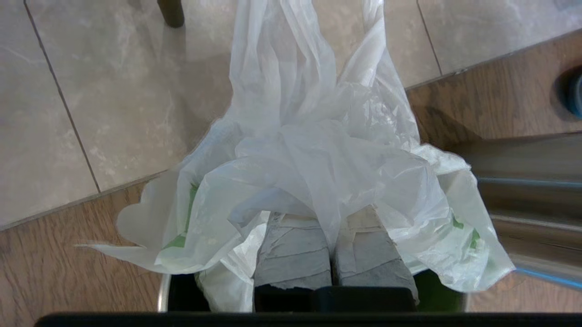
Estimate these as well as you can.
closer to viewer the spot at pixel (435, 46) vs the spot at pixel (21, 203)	the spot at pixel (21, 203)
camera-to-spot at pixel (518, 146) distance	16.7 in
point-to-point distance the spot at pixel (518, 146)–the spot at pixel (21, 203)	27.4 in
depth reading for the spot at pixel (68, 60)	15.9 in
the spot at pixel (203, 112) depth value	17.4 in
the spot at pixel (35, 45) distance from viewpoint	15.6 in
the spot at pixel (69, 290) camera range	15.4 in
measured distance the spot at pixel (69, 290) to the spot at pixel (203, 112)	11.9 in
